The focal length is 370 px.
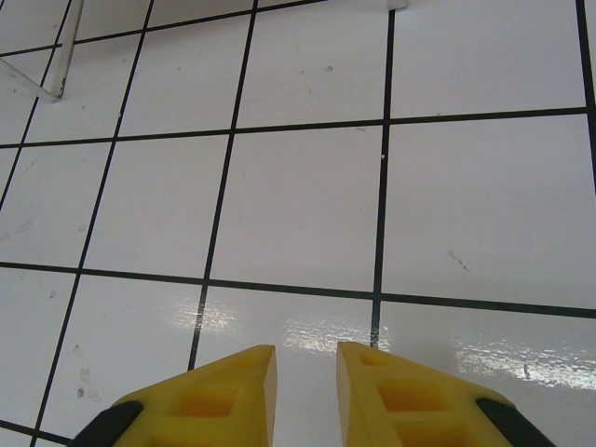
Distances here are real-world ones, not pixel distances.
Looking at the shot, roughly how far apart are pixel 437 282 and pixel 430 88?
112 millimetres

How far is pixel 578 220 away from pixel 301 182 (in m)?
0.140

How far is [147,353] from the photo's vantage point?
0.711ft

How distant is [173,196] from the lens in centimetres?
24.4

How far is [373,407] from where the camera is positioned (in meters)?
0.060

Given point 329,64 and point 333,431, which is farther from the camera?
point 329,64

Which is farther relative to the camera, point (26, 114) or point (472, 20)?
point (26, 114)

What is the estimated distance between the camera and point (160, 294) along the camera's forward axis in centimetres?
22.5

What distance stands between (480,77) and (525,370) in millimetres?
152

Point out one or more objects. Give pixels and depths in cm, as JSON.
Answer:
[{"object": "white tiles", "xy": [298, 186], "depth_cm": 21.8}, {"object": "thin white shelf leg", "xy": [63, 51], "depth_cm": 32.5}]

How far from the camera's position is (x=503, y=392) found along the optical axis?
0.159m

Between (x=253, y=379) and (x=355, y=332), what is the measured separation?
0.122 metres

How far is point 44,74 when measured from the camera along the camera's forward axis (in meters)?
0.325

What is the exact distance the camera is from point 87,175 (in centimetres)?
27.4

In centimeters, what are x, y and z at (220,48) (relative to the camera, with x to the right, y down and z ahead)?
(-5.7, -13.1, 26.9)

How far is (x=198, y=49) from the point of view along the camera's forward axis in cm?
27.6

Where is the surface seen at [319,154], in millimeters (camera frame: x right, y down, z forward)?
(13, -44, 220)

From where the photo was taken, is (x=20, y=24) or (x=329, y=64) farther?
(x=20, y=24)
